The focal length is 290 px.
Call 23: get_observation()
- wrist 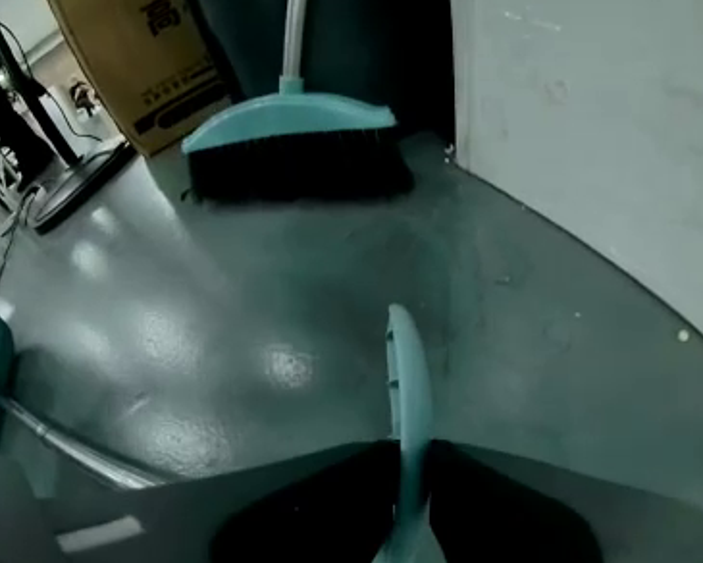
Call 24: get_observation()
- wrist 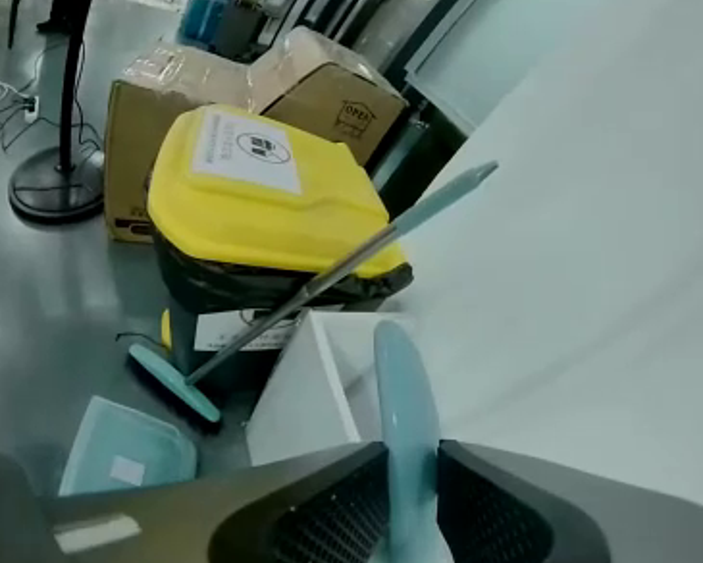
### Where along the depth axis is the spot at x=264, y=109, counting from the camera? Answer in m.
0.693

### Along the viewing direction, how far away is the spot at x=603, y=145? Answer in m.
0.242

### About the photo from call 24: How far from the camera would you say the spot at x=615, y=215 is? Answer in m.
0.234

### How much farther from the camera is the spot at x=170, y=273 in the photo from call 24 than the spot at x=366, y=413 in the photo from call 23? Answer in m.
0.203

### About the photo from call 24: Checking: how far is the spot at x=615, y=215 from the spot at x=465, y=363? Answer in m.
0.277

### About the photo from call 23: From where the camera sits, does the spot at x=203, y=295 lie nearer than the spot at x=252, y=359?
No

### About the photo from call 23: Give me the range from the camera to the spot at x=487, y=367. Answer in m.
0.173

